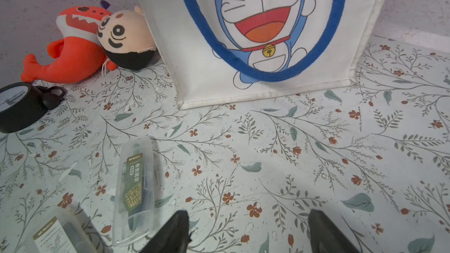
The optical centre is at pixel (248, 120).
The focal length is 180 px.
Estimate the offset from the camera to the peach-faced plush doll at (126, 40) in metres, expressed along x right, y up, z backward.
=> (-0.237, 0.139, -0.355)
